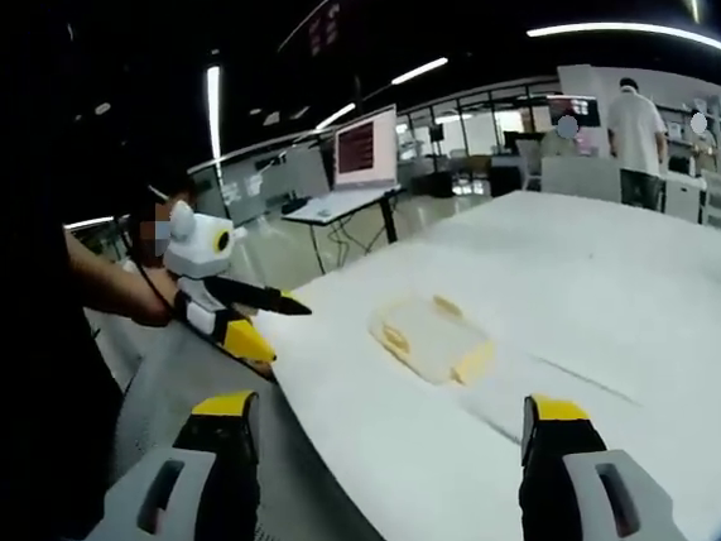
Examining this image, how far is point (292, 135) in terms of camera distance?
16.103ft

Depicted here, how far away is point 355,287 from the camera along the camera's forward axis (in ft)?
1.857

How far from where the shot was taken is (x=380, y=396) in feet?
0.943

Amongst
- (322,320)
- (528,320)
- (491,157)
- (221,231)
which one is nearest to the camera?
(221,231)

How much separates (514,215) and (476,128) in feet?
15.639

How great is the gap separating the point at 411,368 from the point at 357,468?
0.144 meters

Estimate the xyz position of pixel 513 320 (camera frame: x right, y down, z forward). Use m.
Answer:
(0.217, 0.071, 0.334)

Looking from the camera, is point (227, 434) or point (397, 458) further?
point (397, 458)

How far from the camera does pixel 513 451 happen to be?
17.1 cm

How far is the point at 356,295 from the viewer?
53.2cm

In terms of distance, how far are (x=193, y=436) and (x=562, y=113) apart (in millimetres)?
3653

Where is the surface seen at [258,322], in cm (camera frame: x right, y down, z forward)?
(-21.8, 10.8, 53.1)

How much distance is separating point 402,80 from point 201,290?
215.38 inches

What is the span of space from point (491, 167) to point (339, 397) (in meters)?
4.766

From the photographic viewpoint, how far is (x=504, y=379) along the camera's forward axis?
0.821 ft

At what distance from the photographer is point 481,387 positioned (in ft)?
0.832

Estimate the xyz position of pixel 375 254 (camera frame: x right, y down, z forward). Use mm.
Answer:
(41, -43, 721)

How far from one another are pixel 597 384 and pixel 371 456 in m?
0.257

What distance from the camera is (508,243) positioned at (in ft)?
1.871

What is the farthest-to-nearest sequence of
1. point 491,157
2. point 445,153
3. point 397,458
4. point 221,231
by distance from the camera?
point 445,153 → point 491,157 → point 221,231 → point 397,458

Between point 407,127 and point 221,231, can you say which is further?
point 407,127

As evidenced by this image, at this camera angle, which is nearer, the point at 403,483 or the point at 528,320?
the point at 403,483

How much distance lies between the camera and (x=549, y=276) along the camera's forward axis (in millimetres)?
399
